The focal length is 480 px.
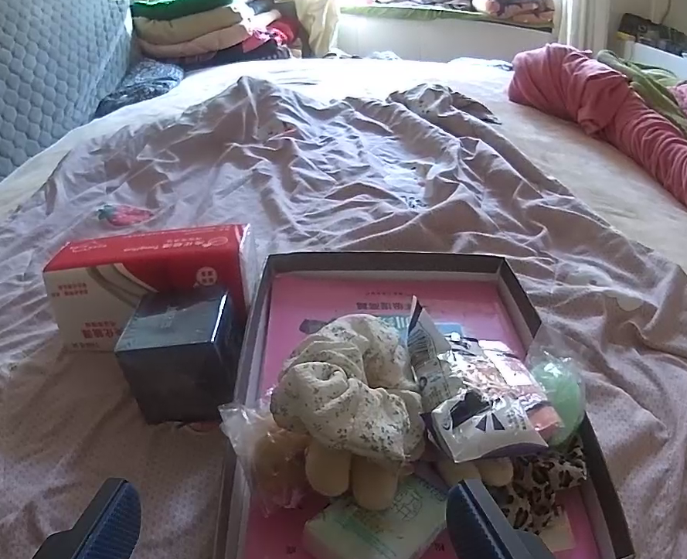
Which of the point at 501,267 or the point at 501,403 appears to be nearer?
the point at 501,403

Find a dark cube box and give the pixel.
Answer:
(179, 354)

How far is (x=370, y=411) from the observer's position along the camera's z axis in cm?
19.2

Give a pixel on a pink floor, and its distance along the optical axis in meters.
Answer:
(577,535), 0.230 meters

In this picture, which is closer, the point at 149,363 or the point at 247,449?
the point at 247,449

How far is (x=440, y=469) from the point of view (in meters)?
0.235

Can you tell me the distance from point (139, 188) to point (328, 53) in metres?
2.101

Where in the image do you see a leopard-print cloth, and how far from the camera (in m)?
[542, 485], 0.232 m

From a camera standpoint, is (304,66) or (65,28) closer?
(65,28)

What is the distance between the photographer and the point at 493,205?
24.39 inches

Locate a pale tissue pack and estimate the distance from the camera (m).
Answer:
(375, 536), 0.208 m

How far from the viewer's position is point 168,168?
702 mm

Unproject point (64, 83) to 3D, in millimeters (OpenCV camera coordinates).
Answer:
(-779, -606, 1136)

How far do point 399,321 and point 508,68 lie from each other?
6.784ft

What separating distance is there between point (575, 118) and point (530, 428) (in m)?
1.075

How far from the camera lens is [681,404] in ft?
1.001

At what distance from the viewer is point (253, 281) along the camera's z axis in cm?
39.4

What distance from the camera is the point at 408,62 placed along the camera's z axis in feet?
5.554

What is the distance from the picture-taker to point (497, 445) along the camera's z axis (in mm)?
205

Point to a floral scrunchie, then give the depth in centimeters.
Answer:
(345, 393), 19.2 centimeters

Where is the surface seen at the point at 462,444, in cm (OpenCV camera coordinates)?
(5.6, 7.3, 20.4)

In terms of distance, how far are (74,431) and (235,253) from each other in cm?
18.3
